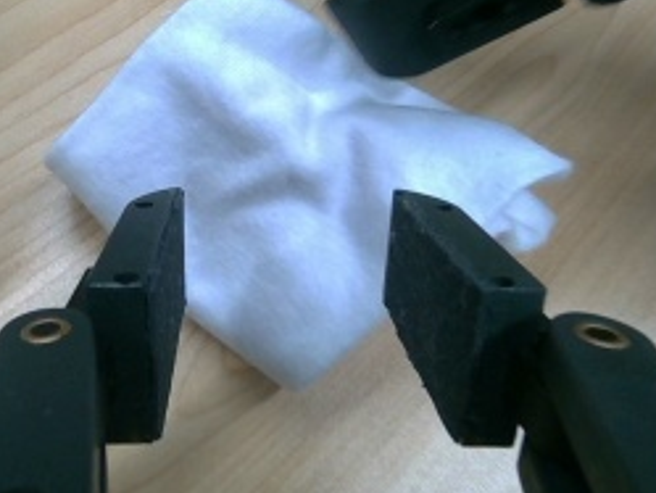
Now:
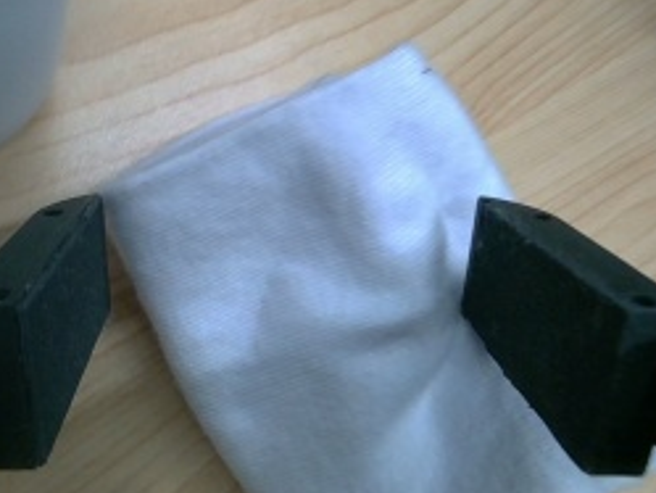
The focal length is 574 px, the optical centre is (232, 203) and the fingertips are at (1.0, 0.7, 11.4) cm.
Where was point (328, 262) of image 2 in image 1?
[219, 147]
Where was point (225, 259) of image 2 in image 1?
[148, 172]
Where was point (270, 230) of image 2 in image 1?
[172, 139]
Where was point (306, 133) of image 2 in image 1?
[164, 57]
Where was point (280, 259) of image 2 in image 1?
[188, 159]
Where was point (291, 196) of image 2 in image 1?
[175, 108]
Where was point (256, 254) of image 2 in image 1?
[170, 161]
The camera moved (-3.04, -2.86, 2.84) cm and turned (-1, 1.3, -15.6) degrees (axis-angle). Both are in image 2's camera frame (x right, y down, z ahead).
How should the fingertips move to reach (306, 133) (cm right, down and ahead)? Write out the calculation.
In image 1: (164, 57)
Lens distortion: small
With the camera's turn undone = (164, 57) rotated by (1, -1.3, 15.6) degrees = (194, 31)
Parallax in x = 194 - 306 = -112 px
Pixels from centre = 194 - 232 = -38 px
Depth = (focal length × move right - pixels from centre × move ahead) / parallax = (574 × (-3.04) - (-38) × 2.84) / (-112) = (-1744.96 - (-107.92)) / (-112) = -1637.04 / (-112) = 14.6 cm
Right of the camera = (x - centre x) × depth / focal length = (306 - 232) × 14.6 / 574 = 1.9 cm
Down from the camera = (y - centre y) × depth / focal length = (133 - 203) × 14.6 / 574 = -1.8 cm
From the fingertips = (right, down, depth) - fingertips = (1.9, -1.8, 14.6) - (1.0, 0.7, 11.4) = (0.9, -2.5, 3.2) cm
Is that point where the fingertips would close? no
